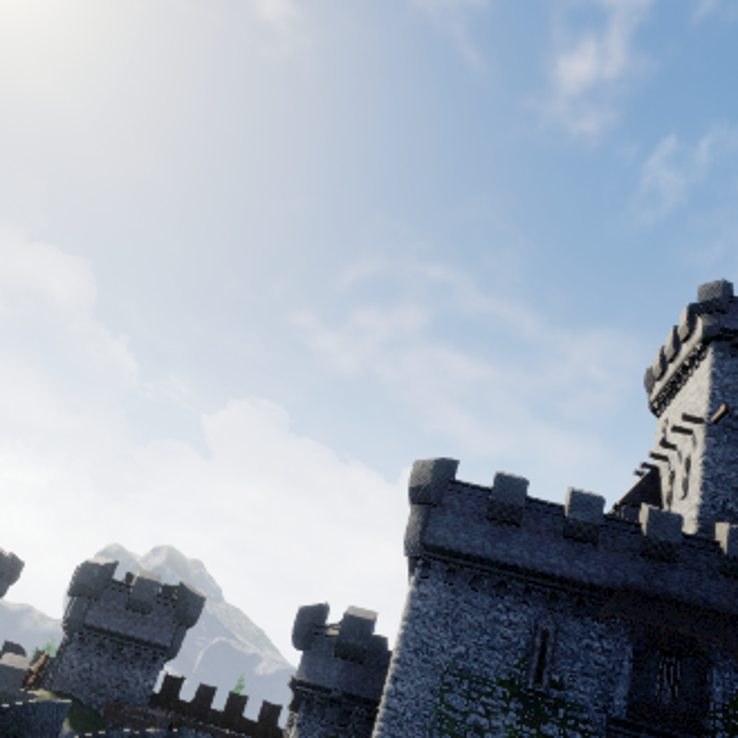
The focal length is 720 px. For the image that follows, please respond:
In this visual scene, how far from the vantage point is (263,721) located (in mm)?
39918

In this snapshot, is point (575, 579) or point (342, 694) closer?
point (575, 579)

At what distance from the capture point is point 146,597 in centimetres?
3939

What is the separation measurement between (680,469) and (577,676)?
16.3 metres

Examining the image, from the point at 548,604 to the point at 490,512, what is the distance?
406 cm

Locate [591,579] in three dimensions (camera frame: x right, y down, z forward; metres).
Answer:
(8.50, 8.13, 26.52)

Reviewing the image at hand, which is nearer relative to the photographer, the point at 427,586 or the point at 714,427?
the point at 427,586

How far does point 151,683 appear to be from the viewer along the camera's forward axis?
39.1m

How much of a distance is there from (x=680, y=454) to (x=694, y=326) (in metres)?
7.26

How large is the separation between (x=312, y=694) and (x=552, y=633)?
11.5 m

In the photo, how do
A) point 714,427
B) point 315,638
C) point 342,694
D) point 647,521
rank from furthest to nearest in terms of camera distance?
point 714,427
point 315,638
point 342,694
point 647,521

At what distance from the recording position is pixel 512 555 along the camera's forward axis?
89.1 feet

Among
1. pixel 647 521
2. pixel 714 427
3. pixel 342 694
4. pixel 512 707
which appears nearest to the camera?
pixel 512 707

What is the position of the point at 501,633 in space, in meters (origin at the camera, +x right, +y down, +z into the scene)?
(5.05, 10.07, 26.28)

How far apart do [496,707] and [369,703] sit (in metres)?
6.69

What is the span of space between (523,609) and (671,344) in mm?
22350

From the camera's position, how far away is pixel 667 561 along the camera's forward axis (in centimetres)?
2660

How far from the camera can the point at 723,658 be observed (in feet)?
82.9

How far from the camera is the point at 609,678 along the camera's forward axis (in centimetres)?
2528

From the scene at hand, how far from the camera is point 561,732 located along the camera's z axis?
24.6 m

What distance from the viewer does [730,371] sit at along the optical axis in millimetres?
36369

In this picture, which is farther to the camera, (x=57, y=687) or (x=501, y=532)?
(x=57, y=687)

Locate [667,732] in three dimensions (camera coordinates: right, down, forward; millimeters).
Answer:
(10411, 12710, 23841)
